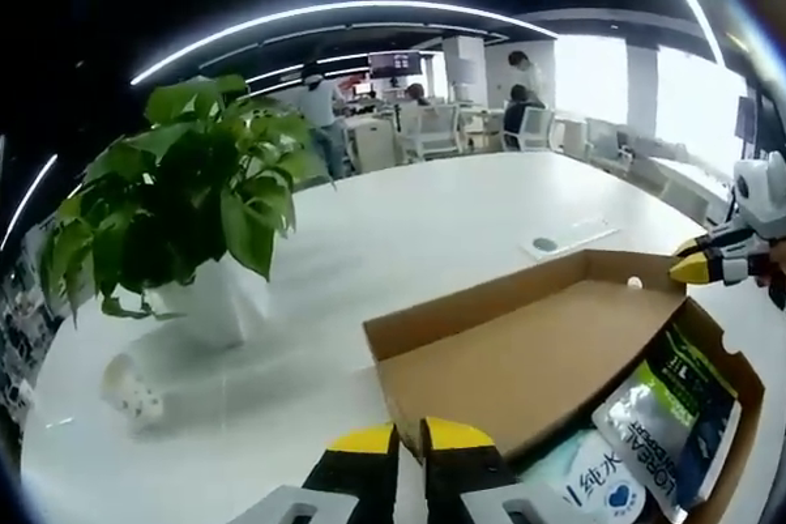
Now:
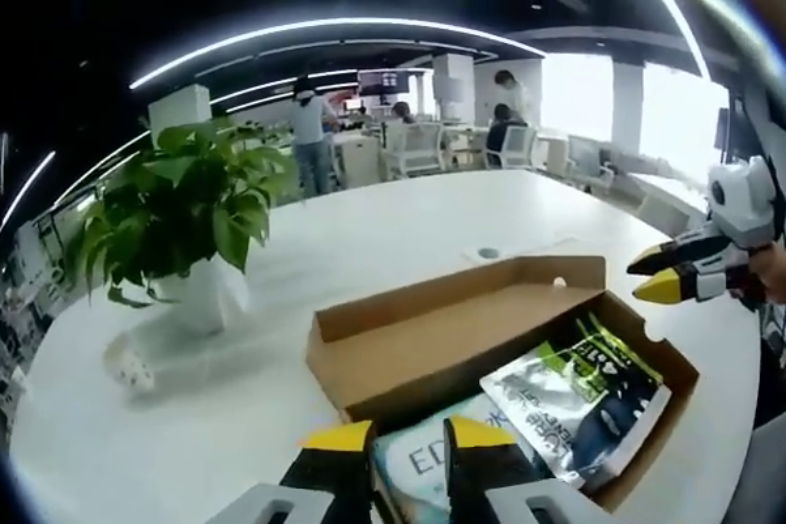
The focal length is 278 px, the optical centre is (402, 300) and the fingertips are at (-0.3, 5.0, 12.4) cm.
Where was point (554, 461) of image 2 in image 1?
[663, 498]
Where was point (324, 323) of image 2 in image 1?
[375, 336]
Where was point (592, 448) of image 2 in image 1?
[691, 477]
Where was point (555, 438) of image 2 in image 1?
[663, 473]
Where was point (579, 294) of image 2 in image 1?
[660, 300]
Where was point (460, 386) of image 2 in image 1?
[570, 422]
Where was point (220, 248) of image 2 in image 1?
[230, 246]
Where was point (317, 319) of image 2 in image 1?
[366, 331]
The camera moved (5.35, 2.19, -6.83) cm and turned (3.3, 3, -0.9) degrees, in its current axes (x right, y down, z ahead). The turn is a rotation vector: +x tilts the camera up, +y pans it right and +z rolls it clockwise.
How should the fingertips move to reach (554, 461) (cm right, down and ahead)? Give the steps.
Match in image 1: (663, 498)
Lens distortion: too large to triangulate
Depth ≈ 14.5 cm
Right of the camera ≈ 10.3 cm
Down from the camera ≈ 11.0 cm
Offset = (right, down, depth) - fingertips = (10.3, 11.0, 14.5) - (-0.3, 5.0, 12.4) = (10.6, 6.0, 2.1) cm
If I closed now, would that point be between the fingertips? no
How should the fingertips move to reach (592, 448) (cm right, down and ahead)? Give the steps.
Match in image 1: (691, 477)
Lens distortion: too large to triangulate
Depth ≈ 14.4 cm
Right of the camera ≈ 13.7 cm
Down from the camera ≈ 10.7 cm
Offset = (right, down, depth) - fingertips = (13.7, 10.7, 14.4) - (-0.3, 5.0, 12.4) = (14.0, 5.7, 2.0) cm
If I closed now, would that point be between the fingertips? no
